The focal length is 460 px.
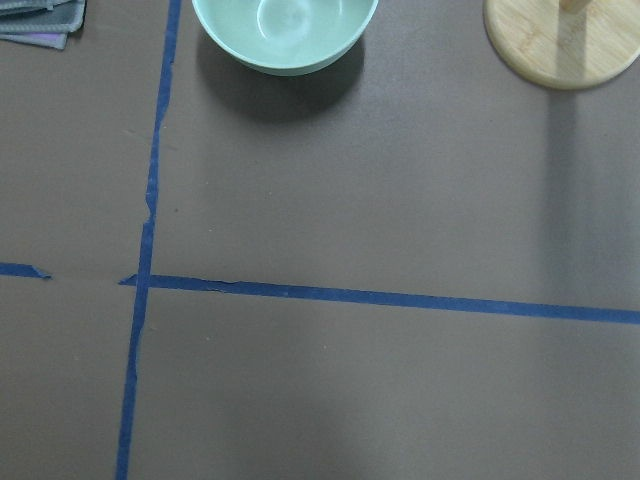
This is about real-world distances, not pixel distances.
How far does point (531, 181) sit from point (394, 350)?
17.2 cm

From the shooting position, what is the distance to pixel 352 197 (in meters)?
0.368

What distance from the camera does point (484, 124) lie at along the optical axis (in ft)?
1.215

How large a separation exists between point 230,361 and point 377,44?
280mm

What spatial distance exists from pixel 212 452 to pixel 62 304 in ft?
0.544

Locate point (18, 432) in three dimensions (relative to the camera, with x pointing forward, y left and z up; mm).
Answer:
(360, 237, -152)

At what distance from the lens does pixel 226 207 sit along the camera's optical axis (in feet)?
1.209

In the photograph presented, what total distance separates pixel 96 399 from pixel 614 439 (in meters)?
0.403

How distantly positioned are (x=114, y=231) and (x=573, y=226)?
1.193 ft

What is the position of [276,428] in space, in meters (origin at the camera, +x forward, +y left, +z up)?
(0.358, 0.035, -0.147)

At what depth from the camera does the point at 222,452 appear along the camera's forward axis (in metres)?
0.357

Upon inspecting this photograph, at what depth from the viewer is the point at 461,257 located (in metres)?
0.364

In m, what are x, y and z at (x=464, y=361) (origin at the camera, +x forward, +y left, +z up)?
(0.359, -0.111, -0.096)

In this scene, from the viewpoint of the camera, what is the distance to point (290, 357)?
361 mm

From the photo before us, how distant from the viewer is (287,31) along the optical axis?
375 millimetres

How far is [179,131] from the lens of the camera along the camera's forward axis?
0.373 m

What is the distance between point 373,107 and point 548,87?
0.465ft

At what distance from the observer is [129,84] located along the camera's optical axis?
14.79 inches
